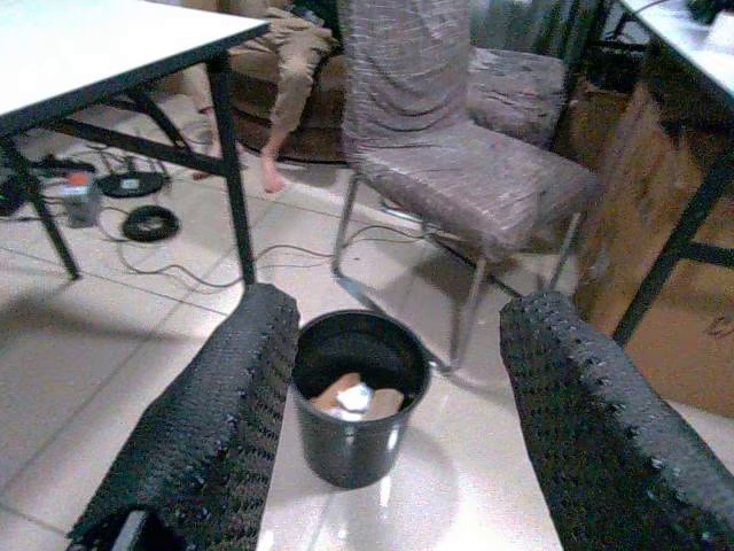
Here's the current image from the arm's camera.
quick q: pixel x=352, y=145 farther from cam than pixel x=258, y=515? True or false? True.
quick q: pixel x=327, y=343 farther from cam than pixel x=68, y=109? True or false? True.
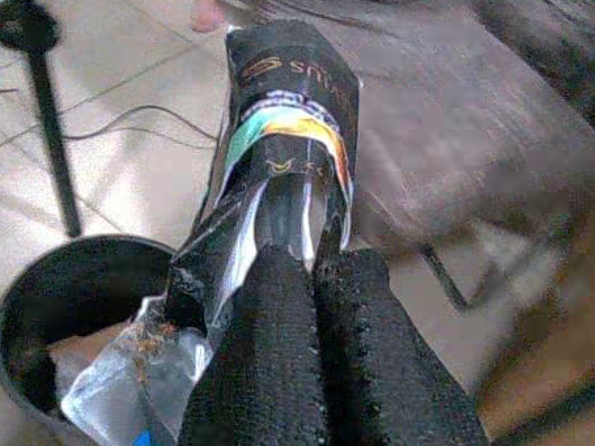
quick q: pixel x=378, y=359 farther from cam than pixel x=28, y=340? True or false? False.
quick q: pixel x=288, y=166 farther from cam than pixel x=85, y=220? True or false? False.
